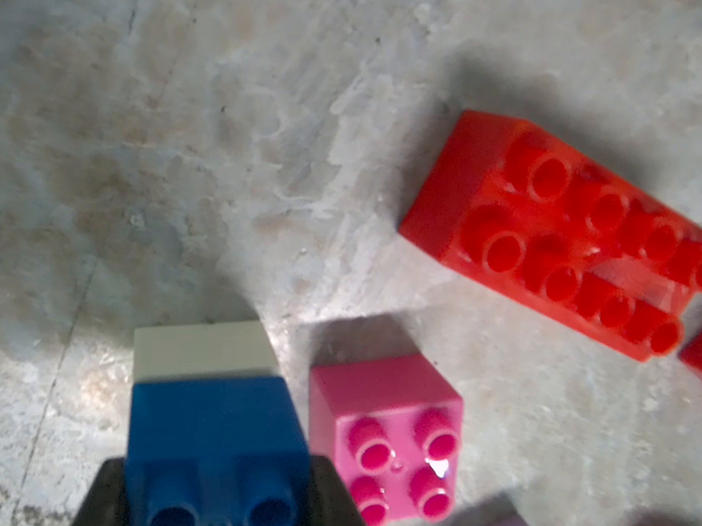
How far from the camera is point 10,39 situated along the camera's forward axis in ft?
0.262

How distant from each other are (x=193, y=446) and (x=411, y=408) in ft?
0.191

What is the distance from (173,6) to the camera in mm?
90

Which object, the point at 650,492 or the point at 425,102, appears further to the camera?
the point at 650,492

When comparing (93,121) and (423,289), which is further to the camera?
(423,289)

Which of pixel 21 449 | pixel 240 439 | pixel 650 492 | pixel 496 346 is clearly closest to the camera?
pixel 240 439

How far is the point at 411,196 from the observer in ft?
0.411

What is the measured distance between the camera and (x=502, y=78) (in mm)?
121

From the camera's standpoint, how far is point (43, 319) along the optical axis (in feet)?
0.336

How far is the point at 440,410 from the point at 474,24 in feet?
0.277

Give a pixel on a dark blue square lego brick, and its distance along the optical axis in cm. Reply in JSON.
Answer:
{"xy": [218, 482], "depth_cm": 8.5}

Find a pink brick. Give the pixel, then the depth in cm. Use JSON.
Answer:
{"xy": [386, 432], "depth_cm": 12.7}

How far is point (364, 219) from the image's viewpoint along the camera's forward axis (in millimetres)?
123

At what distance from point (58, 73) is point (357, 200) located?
7.4cm

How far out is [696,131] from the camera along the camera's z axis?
14.5 cm

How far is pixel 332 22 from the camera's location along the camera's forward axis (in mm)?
103

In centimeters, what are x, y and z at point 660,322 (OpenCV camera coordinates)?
(7.2, 1.2, 14.6)

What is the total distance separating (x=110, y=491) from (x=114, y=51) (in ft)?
0.261

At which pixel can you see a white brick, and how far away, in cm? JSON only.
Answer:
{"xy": [204, 353], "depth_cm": 10.6}

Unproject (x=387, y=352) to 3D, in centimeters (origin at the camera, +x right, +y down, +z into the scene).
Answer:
(0.8, 2.2, 14.0)
